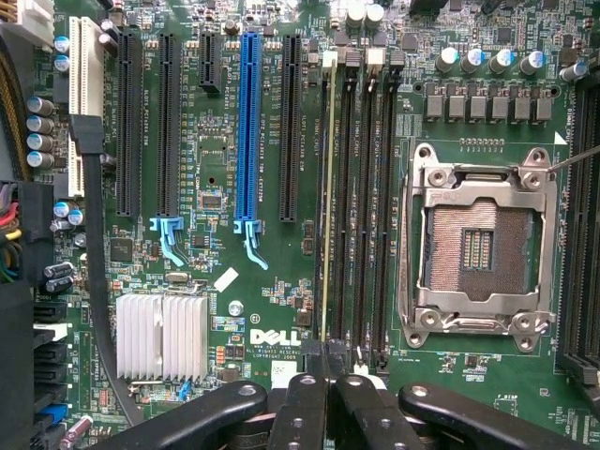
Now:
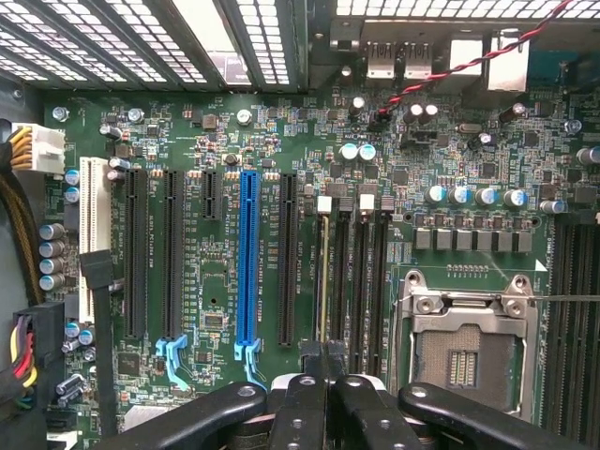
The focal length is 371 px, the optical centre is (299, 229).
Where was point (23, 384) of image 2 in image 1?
[7, 236]
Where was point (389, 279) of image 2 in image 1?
[398, 154]
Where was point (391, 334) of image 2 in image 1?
[400, 213]
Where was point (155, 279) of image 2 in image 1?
[149, 157]
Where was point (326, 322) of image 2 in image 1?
[332, 201]
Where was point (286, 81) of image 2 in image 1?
out of view
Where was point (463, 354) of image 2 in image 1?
[478, 234]
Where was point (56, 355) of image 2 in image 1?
[44, 235]
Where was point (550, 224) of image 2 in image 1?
[571, 93]
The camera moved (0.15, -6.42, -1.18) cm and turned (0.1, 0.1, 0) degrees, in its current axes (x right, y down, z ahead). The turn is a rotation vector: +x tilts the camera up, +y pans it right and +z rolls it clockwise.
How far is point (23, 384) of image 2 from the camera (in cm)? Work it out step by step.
In image 1: (7, 236)
Lens distortion: small
With the camera's turn undone = (7, 236) rotated by (-0.1, -0.1, 0) degrees = (6, 237)
Parallax in y = 237 - 384 = -147 px
Pixels from centre = 237 - 229 = 8 px
Depth = (focal length * move down - pixels from centre * move ahead) / parallax = (371 * (-6.42) - 8 * (-1.18)) / (-147) = (-2381.82 - (-9.44)) / (-147) = -2372.38 / (-147) = 16.1 cm
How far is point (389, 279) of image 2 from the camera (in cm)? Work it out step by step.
In image 1: (398, 154)
Lens distortion: small
With the camera's turn undone = (398, 154) rotated by (-0.1, -0.1, 0) degrees = (397, 155)
Parallax in y = 155 - 279 = -124 px
Pixels from centre = 155 - 229 = -74 px
Depth = (focal length * move down - pixels from centre * move ahead) / parallax = (371 * (-6.42) - (-74) * (-1.18)) / (-124) = (-2381.82 - 87.32) / (-124) = -2469.14 / (-124) = 19.9 cm
